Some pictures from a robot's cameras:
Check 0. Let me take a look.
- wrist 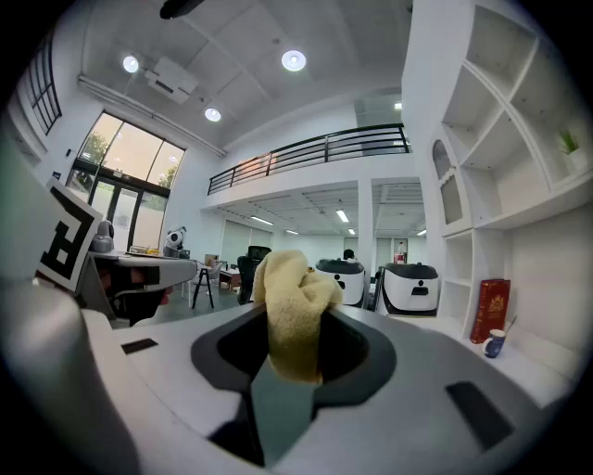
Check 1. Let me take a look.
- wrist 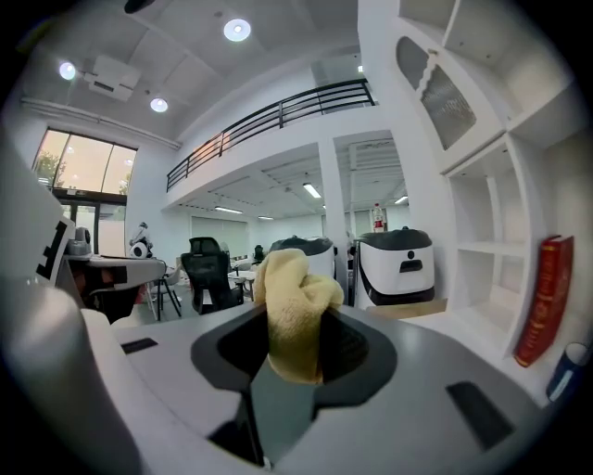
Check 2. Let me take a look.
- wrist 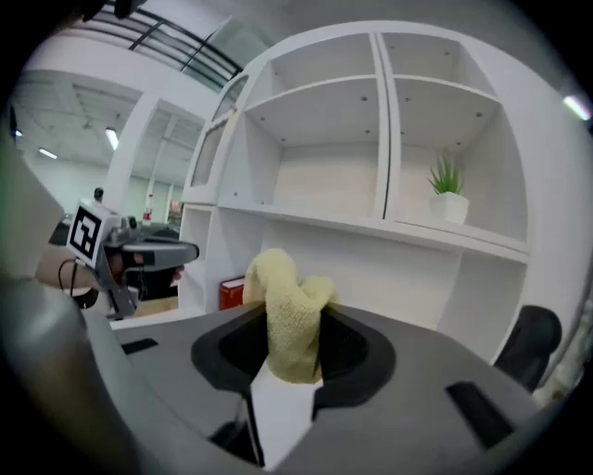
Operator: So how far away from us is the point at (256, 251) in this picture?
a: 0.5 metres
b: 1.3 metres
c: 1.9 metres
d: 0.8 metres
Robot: a
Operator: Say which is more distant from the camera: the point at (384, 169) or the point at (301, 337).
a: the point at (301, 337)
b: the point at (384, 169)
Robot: b
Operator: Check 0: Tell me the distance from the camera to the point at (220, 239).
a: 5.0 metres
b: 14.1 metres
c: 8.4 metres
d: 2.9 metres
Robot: a
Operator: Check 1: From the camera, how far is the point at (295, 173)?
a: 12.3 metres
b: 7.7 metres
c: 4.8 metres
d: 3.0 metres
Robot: d
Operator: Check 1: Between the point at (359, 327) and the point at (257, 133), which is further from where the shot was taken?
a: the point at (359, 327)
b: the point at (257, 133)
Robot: b
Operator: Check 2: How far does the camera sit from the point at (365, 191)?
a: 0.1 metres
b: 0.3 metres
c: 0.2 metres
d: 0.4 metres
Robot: d
